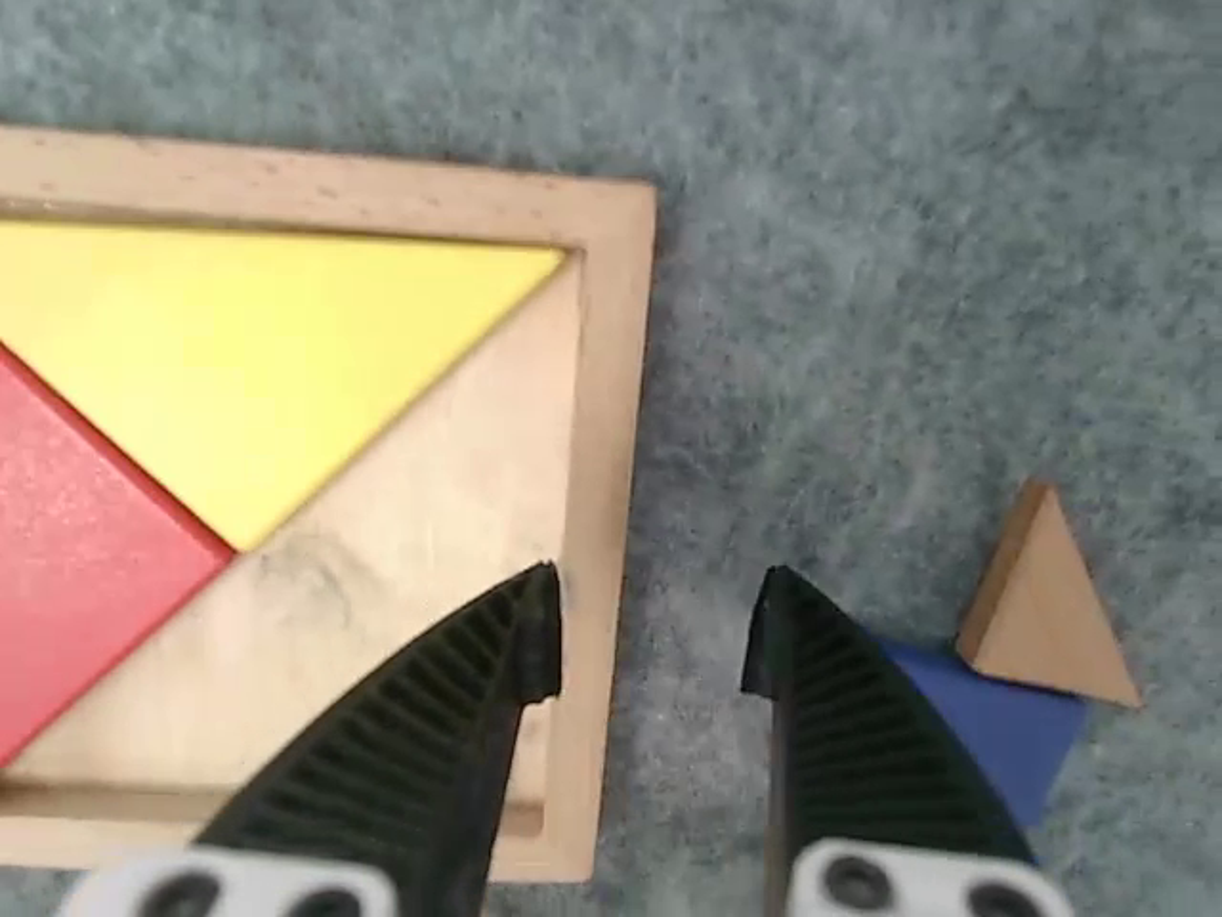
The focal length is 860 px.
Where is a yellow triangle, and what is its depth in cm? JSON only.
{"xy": [239, 362], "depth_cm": 13.1}
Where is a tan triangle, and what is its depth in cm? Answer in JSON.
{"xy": [1037, 629], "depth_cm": 15.4}
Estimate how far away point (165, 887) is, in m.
0.071
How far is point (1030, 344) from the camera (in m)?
0.149
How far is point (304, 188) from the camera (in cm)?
12.4
